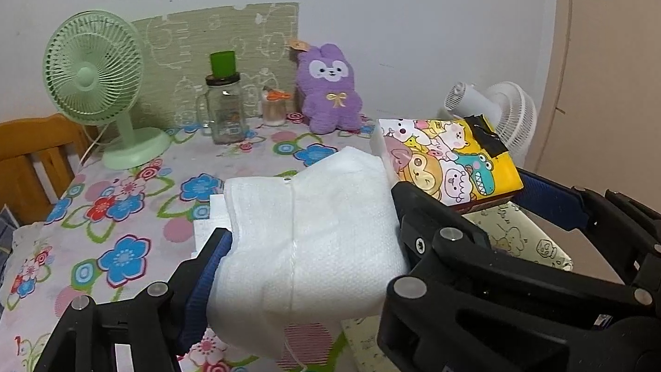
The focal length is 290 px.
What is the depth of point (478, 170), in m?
0.12
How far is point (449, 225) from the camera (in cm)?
8.2
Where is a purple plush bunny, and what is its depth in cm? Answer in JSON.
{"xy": [333, 104], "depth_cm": 60.0}
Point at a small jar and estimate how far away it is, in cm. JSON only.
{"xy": [274, 100], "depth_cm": 59.3}
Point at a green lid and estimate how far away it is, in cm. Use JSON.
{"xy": [222, 62], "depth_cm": 51.2}
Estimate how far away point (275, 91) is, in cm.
63.2
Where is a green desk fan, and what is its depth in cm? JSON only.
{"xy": [92, 64], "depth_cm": 34.9}
